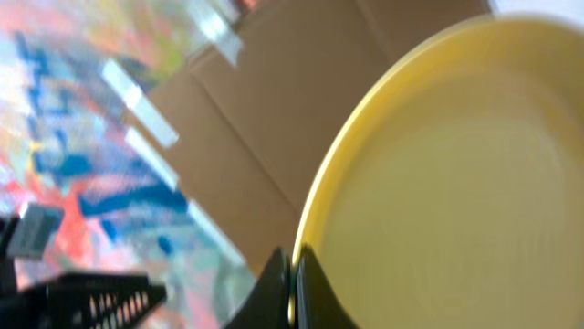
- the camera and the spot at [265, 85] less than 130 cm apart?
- yes
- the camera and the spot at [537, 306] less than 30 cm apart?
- yes
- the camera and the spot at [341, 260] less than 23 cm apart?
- yes
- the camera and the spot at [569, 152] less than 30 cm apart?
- yes
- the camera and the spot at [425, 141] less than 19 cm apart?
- yes
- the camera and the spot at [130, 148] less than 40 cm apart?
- no
